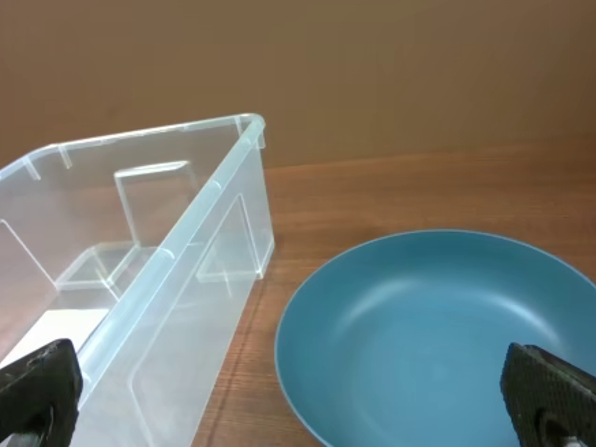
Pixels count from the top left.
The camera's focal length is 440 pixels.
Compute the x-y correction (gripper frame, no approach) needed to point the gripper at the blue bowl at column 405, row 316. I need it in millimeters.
Move 78 millimeters to the right and 153 millimeters down.
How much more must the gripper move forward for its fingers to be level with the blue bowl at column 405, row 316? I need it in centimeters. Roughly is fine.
20 centimeters or so.
